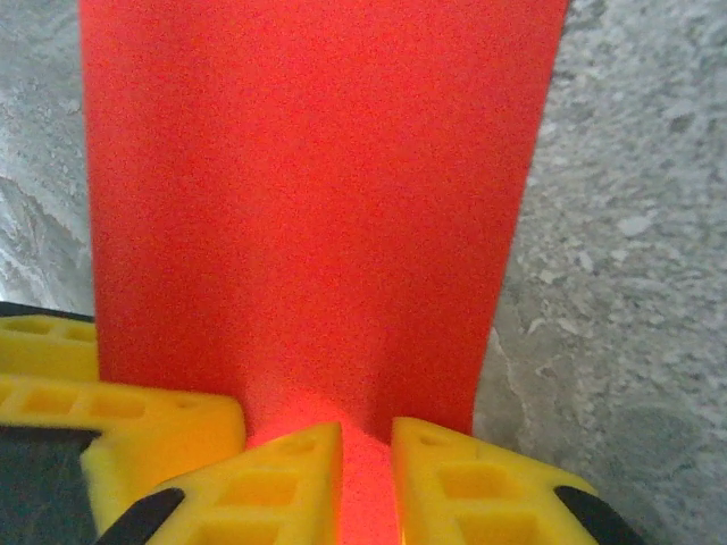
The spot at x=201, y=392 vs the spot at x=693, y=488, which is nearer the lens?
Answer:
Out of the spot at x=201, y=392 and the spot at x=693, y=488, closest to the camera is the spot at x=693, y=488.
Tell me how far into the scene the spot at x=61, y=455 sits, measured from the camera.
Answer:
From the lens, the spot at x=61, y=455 is about 7.3 cm away.
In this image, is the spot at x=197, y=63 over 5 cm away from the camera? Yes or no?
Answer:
Yes
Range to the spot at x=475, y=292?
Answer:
The distance from the camera to the spot at x=475, y=292 comes out to 7.6 cm.
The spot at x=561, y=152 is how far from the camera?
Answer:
Seen from the camera, the spot at x=561, y=152 lies at a depth of 6.4 cm.
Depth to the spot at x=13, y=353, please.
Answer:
From where the picture was taken, the spot at x=13, y=353 is about 10.6 cm away.
